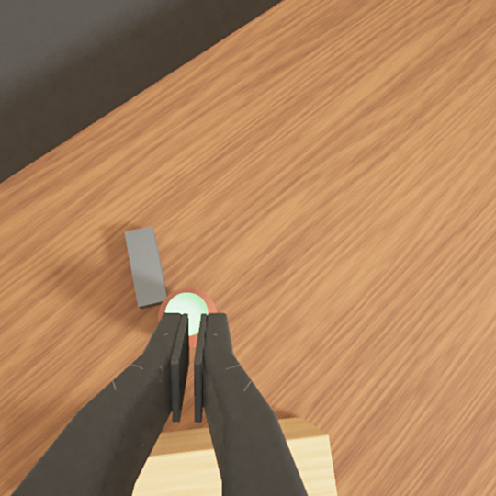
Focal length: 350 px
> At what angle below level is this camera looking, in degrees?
72 deg
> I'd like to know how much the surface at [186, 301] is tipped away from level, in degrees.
0 deg
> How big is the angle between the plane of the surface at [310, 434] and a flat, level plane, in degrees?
88 deg
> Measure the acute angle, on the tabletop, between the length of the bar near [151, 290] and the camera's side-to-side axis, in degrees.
75 deg
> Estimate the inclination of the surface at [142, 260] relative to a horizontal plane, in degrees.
0 deg
